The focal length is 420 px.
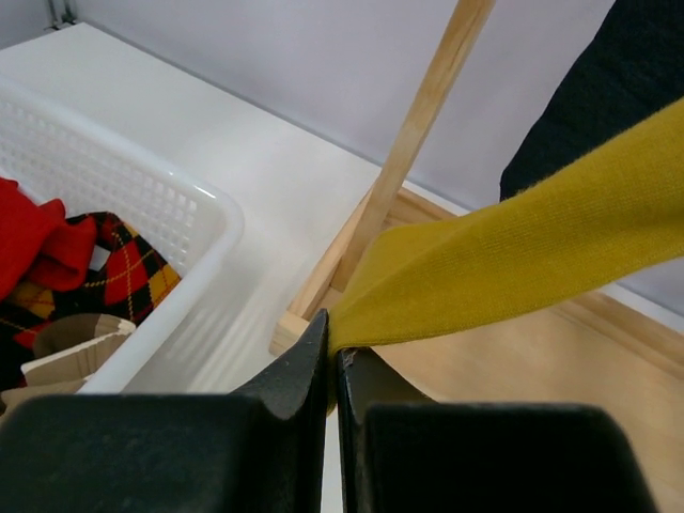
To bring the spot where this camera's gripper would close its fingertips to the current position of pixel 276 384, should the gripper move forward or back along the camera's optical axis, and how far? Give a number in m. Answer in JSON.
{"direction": "back", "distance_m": 0.065}

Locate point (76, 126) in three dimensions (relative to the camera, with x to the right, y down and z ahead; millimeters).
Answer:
(-210, -106, 328)

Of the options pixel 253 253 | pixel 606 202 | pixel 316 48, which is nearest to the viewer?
pixel 606 202

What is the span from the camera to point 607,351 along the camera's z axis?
18.62 inches

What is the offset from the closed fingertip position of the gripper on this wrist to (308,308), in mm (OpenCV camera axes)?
(-24, 20, 197)

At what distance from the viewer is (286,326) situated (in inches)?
12.96

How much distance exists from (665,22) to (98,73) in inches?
23.83

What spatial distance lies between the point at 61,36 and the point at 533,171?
644mm

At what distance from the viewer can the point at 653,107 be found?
0.774 ft

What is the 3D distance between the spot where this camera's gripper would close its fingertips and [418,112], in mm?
179

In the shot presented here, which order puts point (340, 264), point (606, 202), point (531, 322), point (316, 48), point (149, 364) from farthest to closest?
point (316, 48)
point (531, 322)
point (340, 264)
point (149, 364)
point (606, 202)

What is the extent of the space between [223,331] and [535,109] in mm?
431

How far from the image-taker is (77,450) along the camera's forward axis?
0.03 meters

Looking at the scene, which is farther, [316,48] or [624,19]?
[316,48]

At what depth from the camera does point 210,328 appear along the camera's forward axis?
36.5cm

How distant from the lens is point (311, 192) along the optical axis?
0.51 meters

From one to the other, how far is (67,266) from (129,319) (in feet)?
0.19

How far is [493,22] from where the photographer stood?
1.487 feet

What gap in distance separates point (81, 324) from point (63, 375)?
4.0 centimetres

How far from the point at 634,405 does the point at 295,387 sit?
49.0 cm

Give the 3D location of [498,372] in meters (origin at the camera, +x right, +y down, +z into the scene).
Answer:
(0.155, 0.112, 0.414)

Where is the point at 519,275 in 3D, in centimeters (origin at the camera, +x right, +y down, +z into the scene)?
(4.3, 0.4, 10.1)

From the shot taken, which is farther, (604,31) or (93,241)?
(93,241)

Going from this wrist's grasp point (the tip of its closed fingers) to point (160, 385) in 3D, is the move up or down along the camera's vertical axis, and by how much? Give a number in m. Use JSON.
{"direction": "down", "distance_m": 0.077}

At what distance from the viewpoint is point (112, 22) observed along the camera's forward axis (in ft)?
2.06

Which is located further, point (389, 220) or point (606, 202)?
point (389, 220)

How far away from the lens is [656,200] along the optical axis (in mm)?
90
